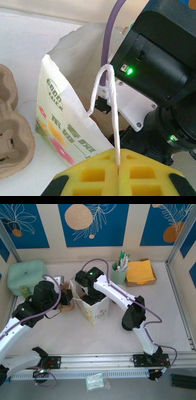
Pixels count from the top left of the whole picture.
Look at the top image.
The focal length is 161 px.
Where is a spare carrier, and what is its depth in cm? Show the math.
Position in the image: (1, 122)
Opposite edges: (10, 70), (10, 175)
Apparent size = 175 - 70 = 105 px
Real size: about 19.1 cm
Distance from the camera = focal length * real size / apparent size = 161 * 19.1 / 105 = 29.3 cm
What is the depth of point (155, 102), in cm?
13.8
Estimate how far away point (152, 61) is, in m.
0.11
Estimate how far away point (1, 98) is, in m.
0.32
